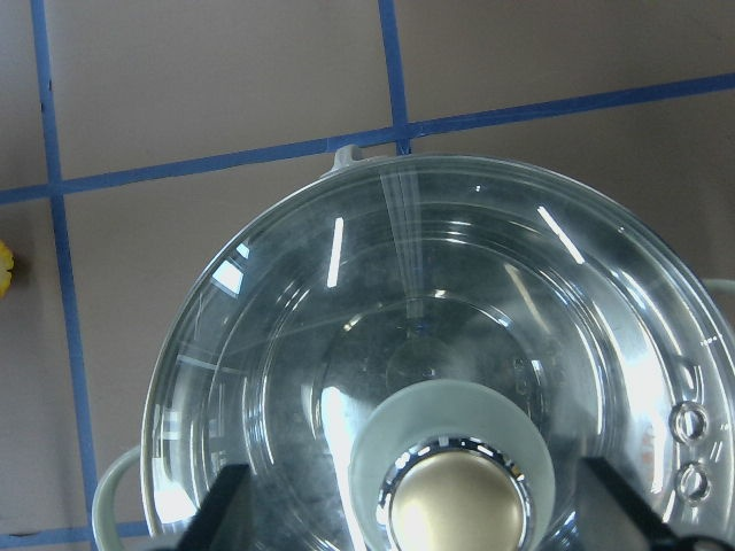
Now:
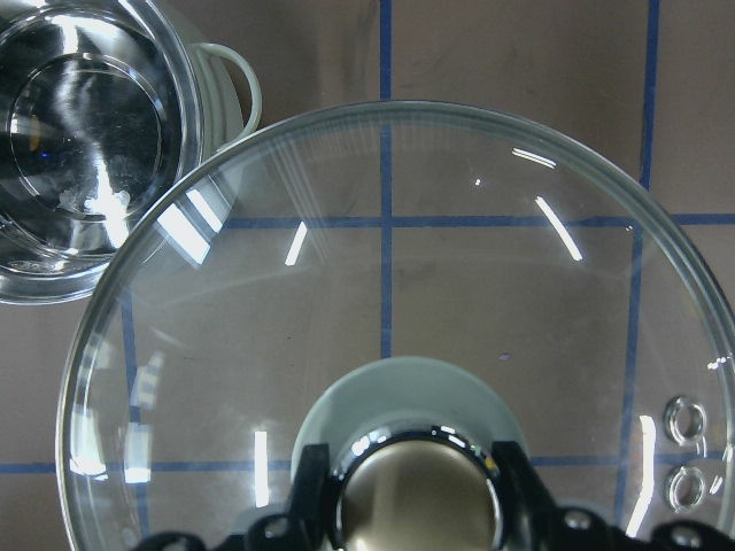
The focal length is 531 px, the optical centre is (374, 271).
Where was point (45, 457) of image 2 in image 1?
out of view
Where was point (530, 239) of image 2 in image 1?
out of view
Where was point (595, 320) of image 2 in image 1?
out of view
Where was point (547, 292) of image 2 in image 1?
out of view
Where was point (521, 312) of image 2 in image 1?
out of view
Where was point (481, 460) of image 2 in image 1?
moved
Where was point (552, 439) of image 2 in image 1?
out of view
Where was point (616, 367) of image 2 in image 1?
out of view
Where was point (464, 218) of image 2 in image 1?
out of view
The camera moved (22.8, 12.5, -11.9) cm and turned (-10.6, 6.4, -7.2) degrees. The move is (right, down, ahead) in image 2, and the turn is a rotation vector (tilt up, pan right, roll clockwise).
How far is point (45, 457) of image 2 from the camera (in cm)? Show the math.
Same point in image 1: out of view, so can't triangulate
Estimated depth ≈ 51.3 cm
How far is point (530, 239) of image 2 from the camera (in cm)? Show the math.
Same point in image 1: out of view, so can't triangulate
Estimated depth ≈ 44.7 cm
